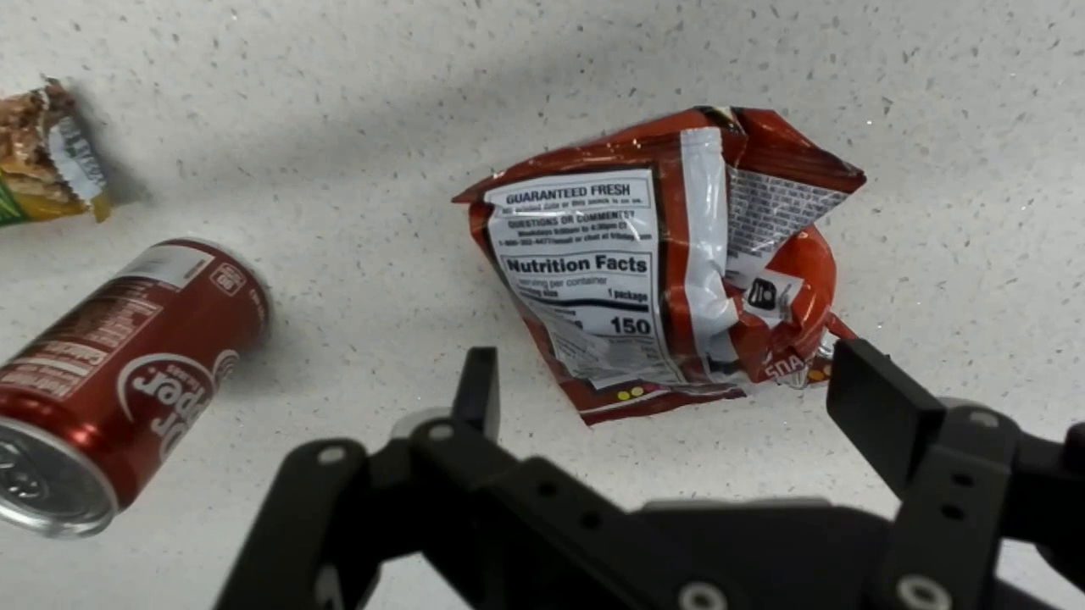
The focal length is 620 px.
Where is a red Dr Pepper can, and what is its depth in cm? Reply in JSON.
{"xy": [143, 357], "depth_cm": 20.5}
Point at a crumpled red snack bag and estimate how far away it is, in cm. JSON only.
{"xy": [611, 279], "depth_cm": 18.9}
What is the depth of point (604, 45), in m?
0.201
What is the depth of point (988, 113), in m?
0.201
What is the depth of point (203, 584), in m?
0.411
